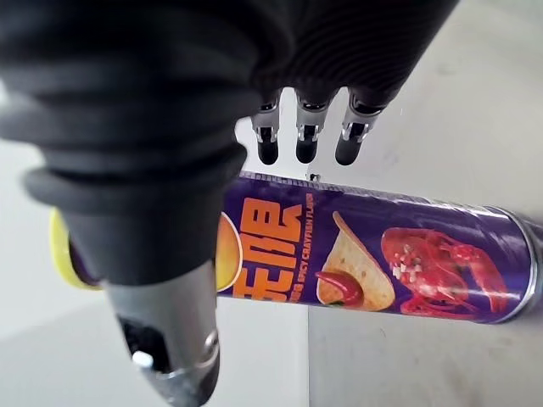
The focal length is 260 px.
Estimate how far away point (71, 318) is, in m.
0.454
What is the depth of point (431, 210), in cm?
11.8
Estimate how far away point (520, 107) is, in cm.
13.9
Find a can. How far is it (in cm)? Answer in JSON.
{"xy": [302, 242], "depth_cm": 10.4}
